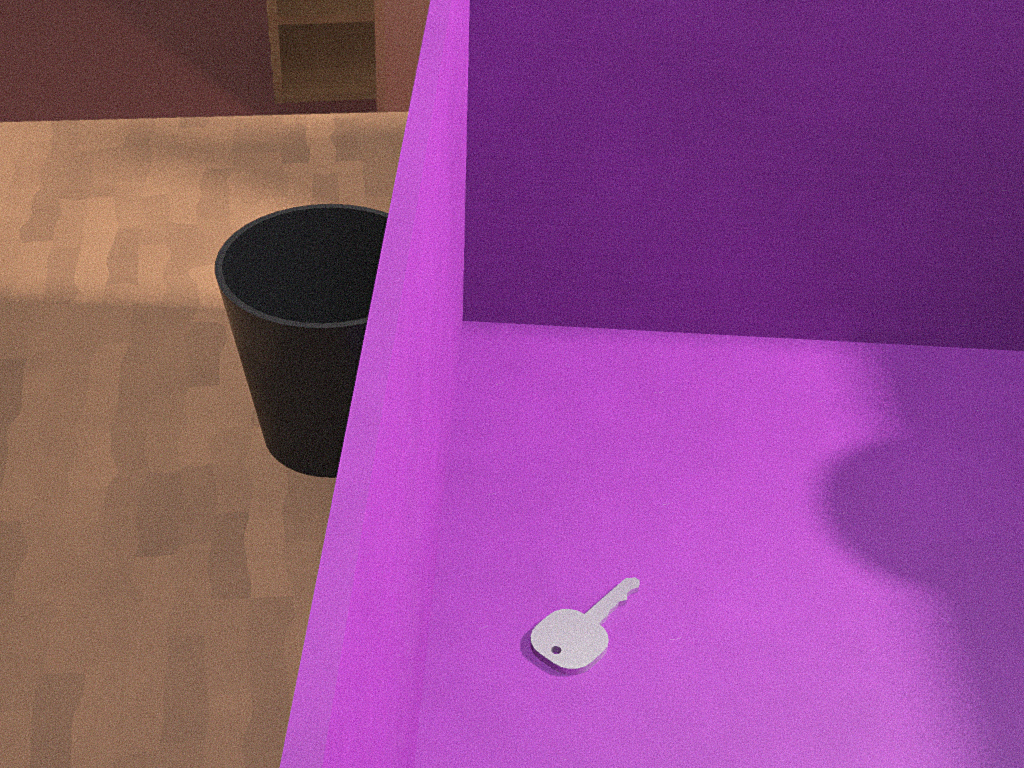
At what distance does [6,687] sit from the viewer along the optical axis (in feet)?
1.707

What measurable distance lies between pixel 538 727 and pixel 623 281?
24.6 cm

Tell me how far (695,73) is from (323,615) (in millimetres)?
409

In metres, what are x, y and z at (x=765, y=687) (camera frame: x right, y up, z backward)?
(0.094, -0.112, -0.529)

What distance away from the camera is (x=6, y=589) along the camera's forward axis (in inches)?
21.94

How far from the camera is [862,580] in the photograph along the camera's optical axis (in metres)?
0.573

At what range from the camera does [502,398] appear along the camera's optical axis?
0.654 m

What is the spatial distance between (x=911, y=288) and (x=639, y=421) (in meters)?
0.150

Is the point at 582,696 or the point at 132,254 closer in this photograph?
the point at 582,696

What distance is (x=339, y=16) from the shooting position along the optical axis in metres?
2.328

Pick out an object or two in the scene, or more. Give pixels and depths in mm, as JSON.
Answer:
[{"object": "key", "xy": [578, 633], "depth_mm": 541}]

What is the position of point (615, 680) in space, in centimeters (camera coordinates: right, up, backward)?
(3.8, -11.0, -52.9)

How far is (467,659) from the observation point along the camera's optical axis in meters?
0.534

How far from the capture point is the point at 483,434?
2.080ft

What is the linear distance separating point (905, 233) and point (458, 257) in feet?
0.685

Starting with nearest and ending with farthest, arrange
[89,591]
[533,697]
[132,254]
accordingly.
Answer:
[533,697] < [89,591] < [132,254]

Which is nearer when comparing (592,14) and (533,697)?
(533,697)

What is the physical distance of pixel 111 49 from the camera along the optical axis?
2.536 meters
